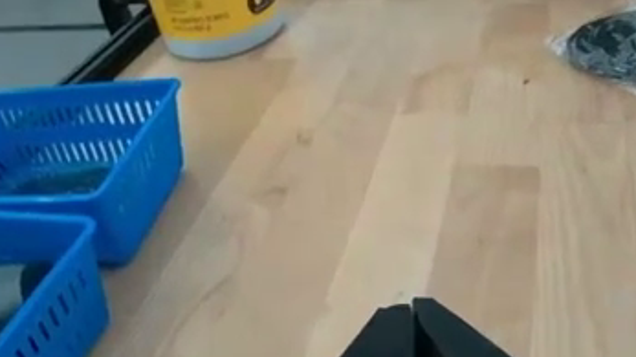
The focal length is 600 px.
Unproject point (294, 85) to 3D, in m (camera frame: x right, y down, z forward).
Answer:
(-0.017, -0.069, 0.448)

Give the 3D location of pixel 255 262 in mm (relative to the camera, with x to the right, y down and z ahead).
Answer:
(-32, 44, 308)

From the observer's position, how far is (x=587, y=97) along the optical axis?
14.37 inches

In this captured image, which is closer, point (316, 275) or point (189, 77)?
point (316, 275)

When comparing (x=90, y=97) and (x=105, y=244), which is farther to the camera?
(x=90, y=97)

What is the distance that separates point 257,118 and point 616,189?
0.772ft

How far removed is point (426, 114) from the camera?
1.261 ft

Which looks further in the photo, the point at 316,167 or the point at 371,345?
the point at 316,167

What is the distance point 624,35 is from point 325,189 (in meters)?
0.237

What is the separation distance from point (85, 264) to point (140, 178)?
71mm

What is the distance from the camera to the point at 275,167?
37.1 cm

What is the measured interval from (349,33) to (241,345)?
0.307 m

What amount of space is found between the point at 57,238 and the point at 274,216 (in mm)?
111

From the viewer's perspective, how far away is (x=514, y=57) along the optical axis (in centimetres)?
42.0

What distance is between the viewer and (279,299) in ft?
0.937

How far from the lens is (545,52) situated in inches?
16.38

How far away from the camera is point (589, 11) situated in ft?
1.483

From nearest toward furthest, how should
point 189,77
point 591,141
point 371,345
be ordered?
point 371,345
point 591,141
point 189,77

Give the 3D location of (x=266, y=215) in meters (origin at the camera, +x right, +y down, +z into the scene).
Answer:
(-0.028, 0.021, 0.337)

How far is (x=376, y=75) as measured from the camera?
1.428ft

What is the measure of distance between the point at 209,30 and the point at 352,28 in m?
0.117

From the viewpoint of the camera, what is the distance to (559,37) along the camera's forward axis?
16.84 inches

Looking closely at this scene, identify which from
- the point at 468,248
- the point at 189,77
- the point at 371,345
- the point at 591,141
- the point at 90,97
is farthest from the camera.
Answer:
the point at 189,77
